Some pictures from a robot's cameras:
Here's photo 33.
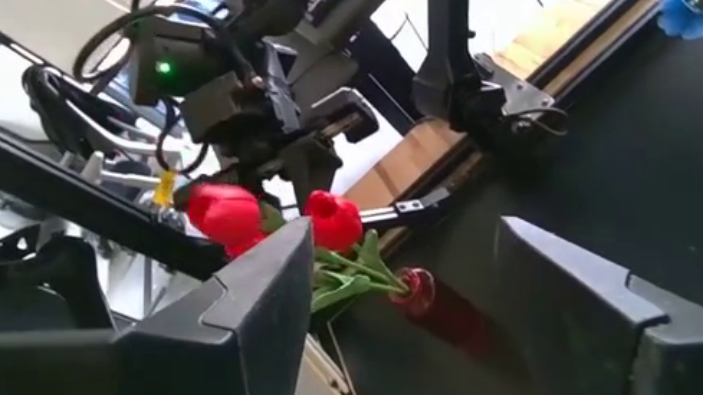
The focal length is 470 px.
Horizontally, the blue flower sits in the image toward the right.
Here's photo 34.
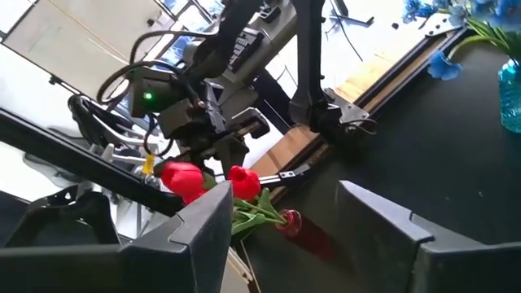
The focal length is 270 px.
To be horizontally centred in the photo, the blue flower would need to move left.
